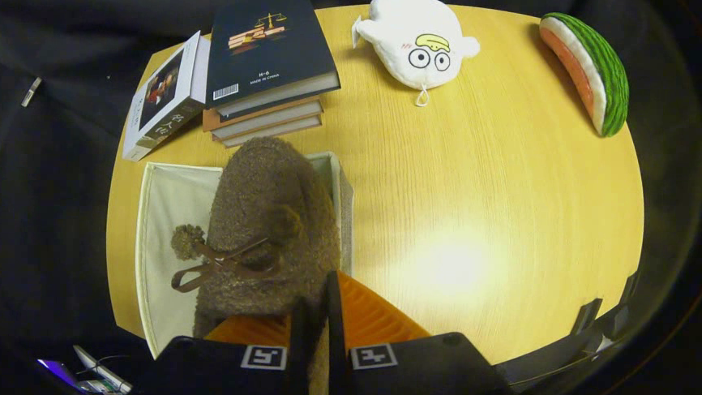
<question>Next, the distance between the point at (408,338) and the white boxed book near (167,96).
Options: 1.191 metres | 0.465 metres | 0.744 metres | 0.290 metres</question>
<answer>0.465 metres</answer>
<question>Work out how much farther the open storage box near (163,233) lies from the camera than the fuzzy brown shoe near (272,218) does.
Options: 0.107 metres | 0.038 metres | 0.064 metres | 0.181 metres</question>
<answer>0.107 metres</answer>
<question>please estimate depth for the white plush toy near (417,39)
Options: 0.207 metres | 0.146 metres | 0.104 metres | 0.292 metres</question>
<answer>0.292 metres</answer>
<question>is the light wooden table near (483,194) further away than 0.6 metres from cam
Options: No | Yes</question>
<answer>No</answer>
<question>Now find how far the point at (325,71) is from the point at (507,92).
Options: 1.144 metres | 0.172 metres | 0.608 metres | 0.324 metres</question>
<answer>0.324 metres</answer>
